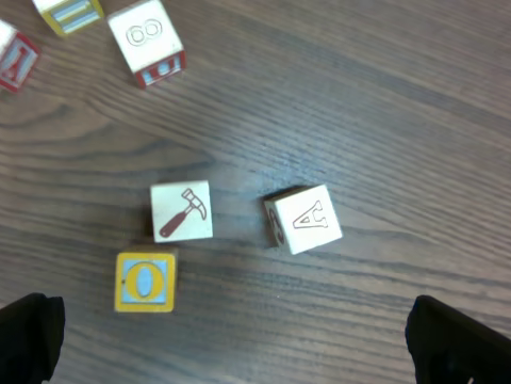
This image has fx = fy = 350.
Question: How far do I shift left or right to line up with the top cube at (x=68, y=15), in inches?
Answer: left by 3.3

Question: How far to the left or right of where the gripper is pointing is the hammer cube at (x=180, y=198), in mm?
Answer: left by 21

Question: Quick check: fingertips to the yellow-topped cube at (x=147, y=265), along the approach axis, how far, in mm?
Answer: 72

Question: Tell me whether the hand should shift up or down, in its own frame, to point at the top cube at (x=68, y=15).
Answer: up

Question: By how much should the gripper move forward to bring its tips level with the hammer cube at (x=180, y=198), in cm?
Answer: 8.8

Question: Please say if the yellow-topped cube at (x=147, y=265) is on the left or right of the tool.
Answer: left

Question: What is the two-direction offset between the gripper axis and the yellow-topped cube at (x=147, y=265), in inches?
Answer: left by 1.5, then down by 1.5

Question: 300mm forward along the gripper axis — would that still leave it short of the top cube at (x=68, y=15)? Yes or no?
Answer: no

